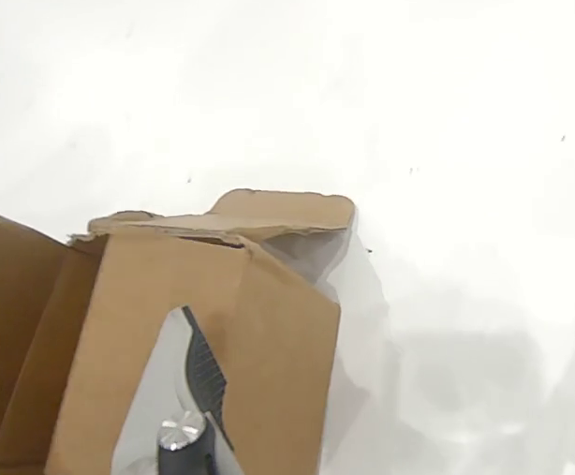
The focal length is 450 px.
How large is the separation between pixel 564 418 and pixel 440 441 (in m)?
0.052

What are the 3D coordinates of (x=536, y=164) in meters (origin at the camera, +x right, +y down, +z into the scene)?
(0.122, -0.039, 0.204)

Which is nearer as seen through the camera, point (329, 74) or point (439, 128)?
point (439, 128)

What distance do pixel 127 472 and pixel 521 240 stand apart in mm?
180

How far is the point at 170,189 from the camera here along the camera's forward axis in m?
0.289

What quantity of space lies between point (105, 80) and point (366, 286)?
0.250 meters

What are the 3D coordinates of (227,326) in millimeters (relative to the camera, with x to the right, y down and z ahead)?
(-17, 26, 141)

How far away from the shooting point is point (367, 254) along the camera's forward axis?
0.727 ft

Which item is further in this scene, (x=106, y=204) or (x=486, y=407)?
(x=106, y=204)

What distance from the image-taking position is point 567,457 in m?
0.151

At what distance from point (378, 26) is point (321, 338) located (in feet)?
0.640

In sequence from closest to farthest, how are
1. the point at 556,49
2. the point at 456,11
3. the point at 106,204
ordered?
the point at 556,49 → the point at 456,11 → the point at 106,204

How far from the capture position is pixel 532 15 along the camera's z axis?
238 mm

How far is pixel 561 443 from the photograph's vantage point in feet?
0.504

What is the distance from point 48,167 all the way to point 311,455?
0.263m

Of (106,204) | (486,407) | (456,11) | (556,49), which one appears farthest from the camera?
(106,204)

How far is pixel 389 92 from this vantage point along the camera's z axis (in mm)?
255

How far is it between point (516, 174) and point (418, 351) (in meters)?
0.100

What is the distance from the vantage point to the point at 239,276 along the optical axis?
15.2 centimetres

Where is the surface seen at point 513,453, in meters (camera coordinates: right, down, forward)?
(0.091, 0.087, 0.160)

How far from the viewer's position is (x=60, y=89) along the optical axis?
1.209 feet

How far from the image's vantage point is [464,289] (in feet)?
0.638

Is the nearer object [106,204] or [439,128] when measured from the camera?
[439,128]
